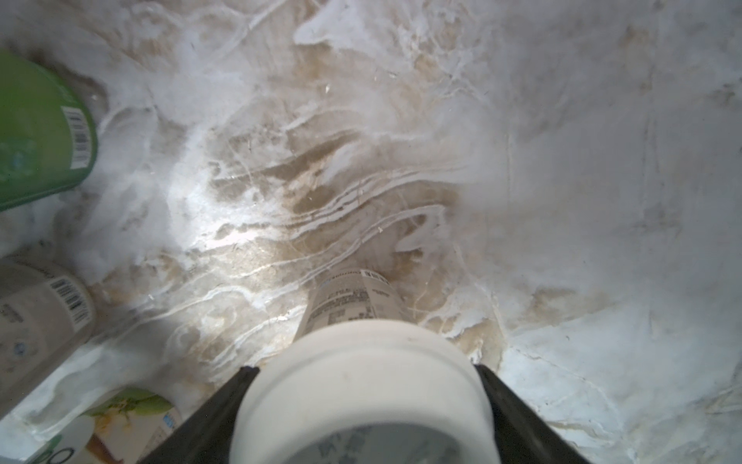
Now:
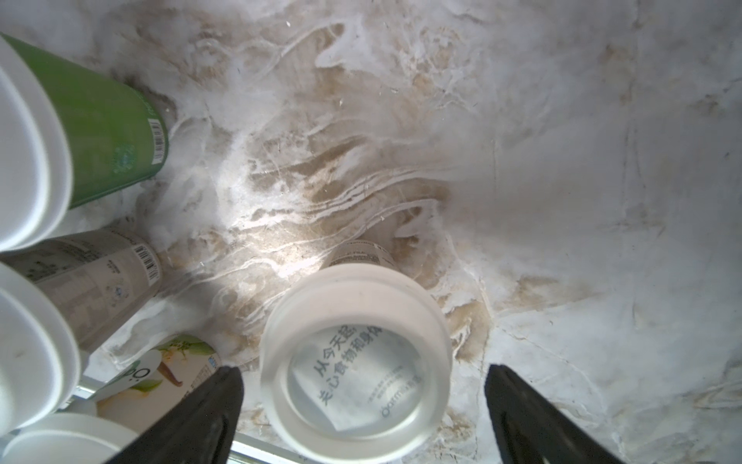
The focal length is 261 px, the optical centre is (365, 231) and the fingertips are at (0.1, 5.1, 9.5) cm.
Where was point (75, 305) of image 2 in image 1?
out of view
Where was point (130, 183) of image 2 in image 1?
[38, 195]
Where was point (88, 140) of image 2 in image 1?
out of view
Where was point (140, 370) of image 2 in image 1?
[59, 452]
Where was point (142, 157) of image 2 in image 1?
[51, 158]
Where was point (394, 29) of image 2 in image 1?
[391, 0]
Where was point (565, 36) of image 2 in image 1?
[585, 15]
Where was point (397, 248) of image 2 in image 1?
[398, 264]
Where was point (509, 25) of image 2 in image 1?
[523, 1]
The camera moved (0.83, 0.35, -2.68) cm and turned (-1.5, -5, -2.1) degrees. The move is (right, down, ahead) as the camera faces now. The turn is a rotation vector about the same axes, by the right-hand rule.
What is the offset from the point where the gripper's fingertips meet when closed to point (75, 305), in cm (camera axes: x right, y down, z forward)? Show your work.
In image 1: out of view, so can't triangulate
Estimated depth ≈ 10.8 cm
Right of the camera ≈ -12.0 cm
Down from the camera ≈ 2.9 cm
From the fingertips = (right, down, depth) - fingertips = (-12.0, 2.9, 10.8) - (0.1, 5.1, 9.5) = (-12.1, -2.2, 1.3) cm
Between the fingers? no
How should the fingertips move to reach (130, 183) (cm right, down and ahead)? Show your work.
In image 1: (38, 195)
Lens distortion: small
Without the rotation = (38, 195) rotated by (1.5, 5, 2.1) degrees = (91, 181)
Disparity in x = 91 - 130 = -39 px
Pixels from centre = 91 - 365 = -274 px
Depth = (focal length * move right - pixels from centre * move ahead) / disparity = (261 * 0.83 - (-274) * (-2.68)) / (-39) = (216.63 - 734.32) / (-39) = -517.69 / (-39) = 13.3 cm
Right of the camera = (x - centre x) * depth / focal length = (130 - 365) * 13.3 / 261 = -12.0 cm
Down from the camera = (y - centre y) * depth / focal length = (183 - 231) * 13.3 / 261 = -2.4 cm
From the fingertips = (right, down, depth) - fingertips = (-12.0, -2.4, 13.3) - (0.1, 5.1, 9.5) = (-12.1, -7.5, 3.8) cm
Between the fingers? no
